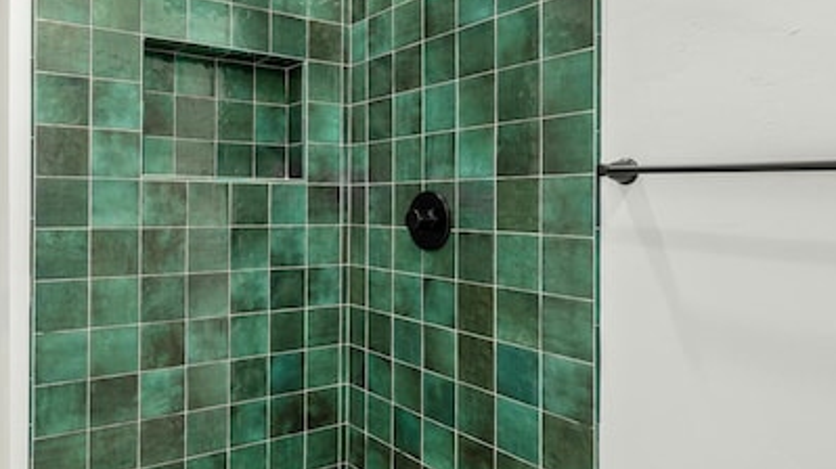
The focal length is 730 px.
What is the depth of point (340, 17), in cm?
200.2
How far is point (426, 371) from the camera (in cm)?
174.0
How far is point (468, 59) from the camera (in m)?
1.62
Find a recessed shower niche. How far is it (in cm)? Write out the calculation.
Position in the image: (221, 114)
Endpoints: (143, 95), (300, 130)
Span in the image = sqrt((300 - 143)^2 + (130 - 95)^2) = 161 px
True span: about 43.9 cm
Distance = focal length * true span / span in the image = 730 * 43.9 / 161 = 199.0 cm
